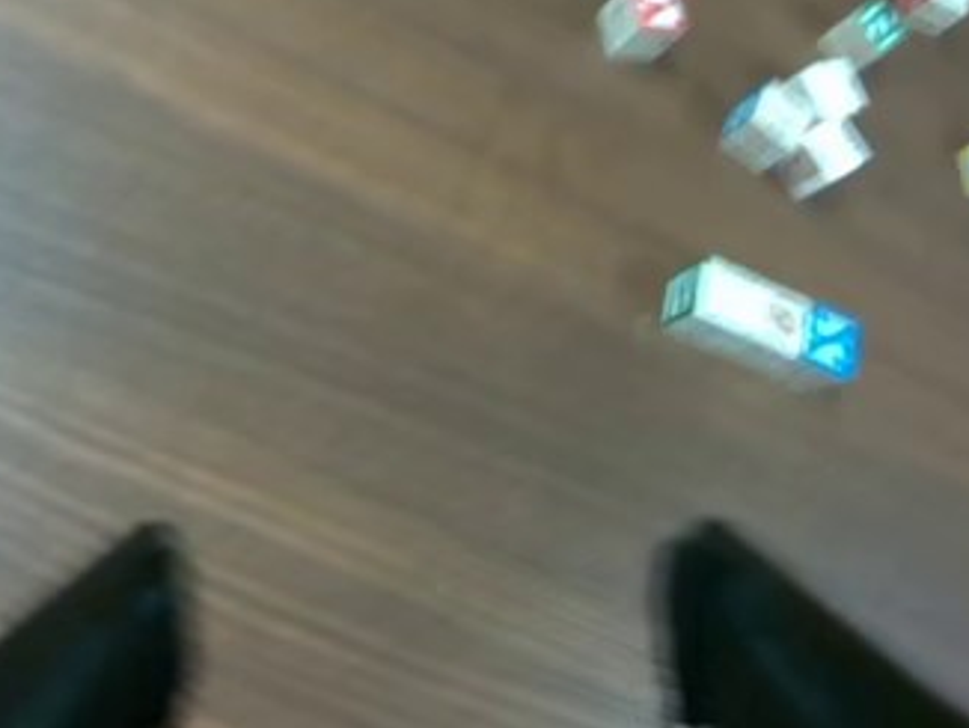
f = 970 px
The baseball cube near 738,316 — depth? Give it in mm. Roughly 447 millimetres
For alignment with the baseball cube near 738,316, what lateral step should the arm take? Give it in mm. Right 139 millimetres
